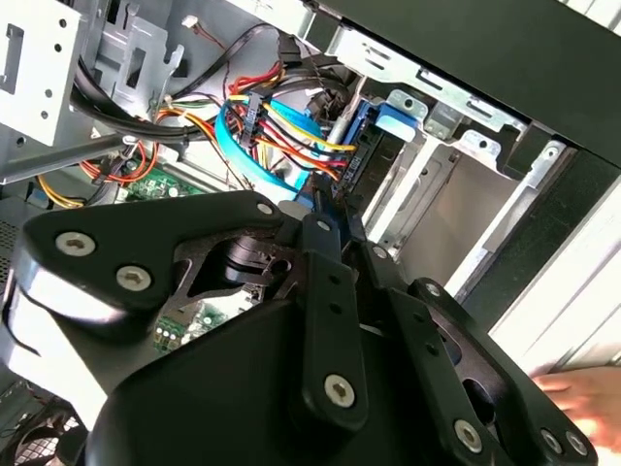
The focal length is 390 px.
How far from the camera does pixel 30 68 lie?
16.5 centimetres

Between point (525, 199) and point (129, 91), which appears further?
point (129, 91)

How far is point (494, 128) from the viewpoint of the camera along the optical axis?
150 millimetres

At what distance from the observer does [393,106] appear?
16.1 centimetres

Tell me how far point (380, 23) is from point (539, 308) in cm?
32.9

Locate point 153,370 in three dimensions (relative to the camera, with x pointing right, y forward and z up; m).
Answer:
(-0.025, 0.061, -0.022)

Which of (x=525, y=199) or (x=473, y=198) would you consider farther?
(x=473, y=198)

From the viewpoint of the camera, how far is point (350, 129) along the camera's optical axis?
17.4 cm

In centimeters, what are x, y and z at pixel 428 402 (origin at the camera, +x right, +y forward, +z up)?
(2.2, 7.0, -3.1)

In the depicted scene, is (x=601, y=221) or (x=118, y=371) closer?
(x=118, y=371)

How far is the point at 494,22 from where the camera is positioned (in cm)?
13.3

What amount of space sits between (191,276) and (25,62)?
14.3cm

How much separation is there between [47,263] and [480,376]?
0.100 meters

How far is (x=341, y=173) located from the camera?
6.85 inches

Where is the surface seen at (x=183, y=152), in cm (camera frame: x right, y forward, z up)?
(-10.9, 33.5, 6.8)

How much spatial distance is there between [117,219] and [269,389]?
0.153 ft

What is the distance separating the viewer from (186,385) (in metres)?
0.060

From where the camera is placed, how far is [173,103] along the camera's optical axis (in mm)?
303

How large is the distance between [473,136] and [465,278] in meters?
0.063

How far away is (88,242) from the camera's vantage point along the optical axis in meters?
0.071

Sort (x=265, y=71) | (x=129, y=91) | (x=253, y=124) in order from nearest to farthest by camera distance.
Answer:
(x=253, y=124) < (x=129, y=91) < (x=265, y=71)

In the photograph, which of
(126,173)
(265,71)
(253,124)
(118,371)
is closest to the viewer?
(118,371)
